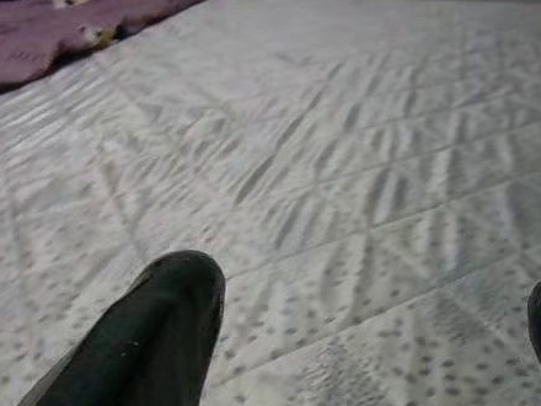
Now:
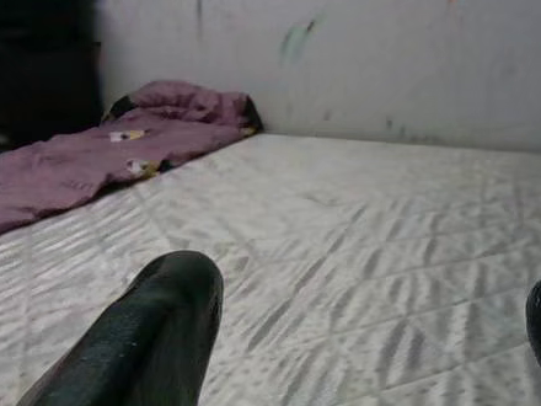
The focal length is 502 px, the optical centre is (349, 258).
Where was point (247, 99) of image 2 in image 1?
out of view
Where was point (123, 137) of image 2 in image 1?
[68, 2]
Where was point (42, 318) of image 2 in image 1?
[23, 187]
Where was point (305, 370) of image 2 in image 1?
[295, 216]
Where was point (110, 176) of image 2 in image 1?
[62, 45]
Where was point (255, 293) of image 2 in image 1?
[237, 151]
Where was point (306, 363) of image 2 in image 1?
[295, 209]
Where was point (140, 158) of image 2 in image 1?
[92, 24]
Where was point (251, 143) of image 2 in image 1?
[212, 4]
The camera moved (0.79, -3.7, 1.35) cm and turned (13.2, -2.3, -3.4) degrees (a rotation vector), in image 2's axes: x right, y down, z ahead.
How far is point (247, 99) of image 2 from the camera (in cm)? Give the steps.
Match in image 1: out of view, so can't triangulate
Depth by eye ≈ 142.6 cm
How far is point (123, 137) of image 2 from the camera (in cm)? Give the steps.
Match in image 1: (68, 2)
Lens distortion: small
Without the rotation = (68, 2) rotated by (-13.2, 2.3, 3.4) degrees = (127, 124)
Parallax in y = 124 - 137 = -13 px
Pixels from centre = 124 - 258 = -134 px
Depth = (focal length · move down - pixels from centre · move ahead) / parallax = (502 · (-3.7) - (-134) · 1.35) / (-13) = (-1857.4 - (-180.9)) / (-13) = -1676.5 / (-13) = 129.0 cm
